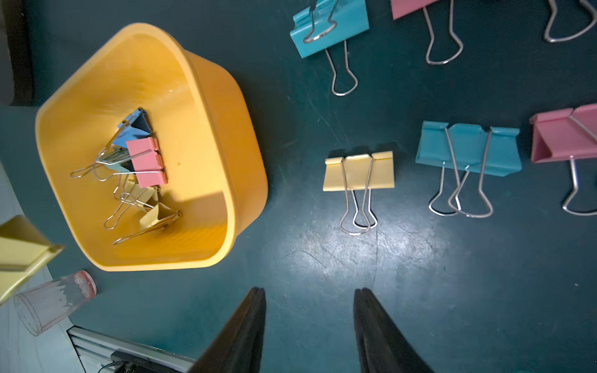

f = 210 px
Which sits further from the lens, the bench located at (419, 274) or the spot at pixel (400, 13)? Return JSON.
{"result": "bench located at (419, 274)"}

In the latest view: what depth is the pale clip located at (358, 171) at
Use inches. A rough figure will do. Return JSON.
{"result_in": 6}

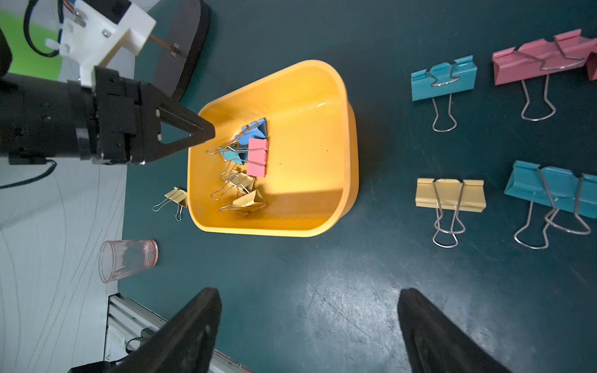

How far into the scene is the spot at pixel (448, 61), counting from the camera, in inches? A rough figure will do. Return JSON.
{"result_in": 8}

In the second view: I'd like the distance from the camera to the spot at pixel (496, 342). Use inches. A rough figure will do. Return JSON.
{"result_in": 7}

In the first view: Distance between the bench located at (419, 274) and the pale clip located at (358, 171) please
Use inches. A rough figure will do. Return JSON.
{"result_in": 4}

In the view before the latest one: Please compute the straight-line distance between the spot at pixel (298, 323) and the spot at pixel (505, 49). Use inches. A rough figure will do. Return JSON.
{"result_in": 11}

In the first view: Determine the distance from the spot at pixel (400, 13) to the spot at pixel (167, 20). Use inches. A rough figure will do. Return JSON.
{"result_in": 9}

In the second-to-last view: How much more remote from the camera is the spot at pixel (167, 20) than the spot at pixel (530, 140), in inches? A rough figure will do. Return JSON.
{"result_in": 3}

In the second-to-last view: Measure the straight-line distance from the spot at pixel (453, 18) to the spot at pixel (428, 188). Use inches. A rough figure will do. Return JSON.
{"result_in": 4}

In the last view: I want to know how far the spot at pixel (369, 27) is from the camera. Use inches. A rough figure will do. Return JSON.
{"result_in": 10}

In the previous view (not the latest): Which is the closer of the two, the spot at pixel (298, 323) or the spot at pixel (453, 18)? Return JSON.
{"result": "spot at pixel (453, 18)"}

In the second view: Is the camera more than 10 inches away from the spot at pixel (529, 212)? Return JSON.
{"result": false}

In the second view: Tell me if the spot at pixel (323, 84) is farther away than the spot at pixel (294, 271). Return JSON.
{"result": false}

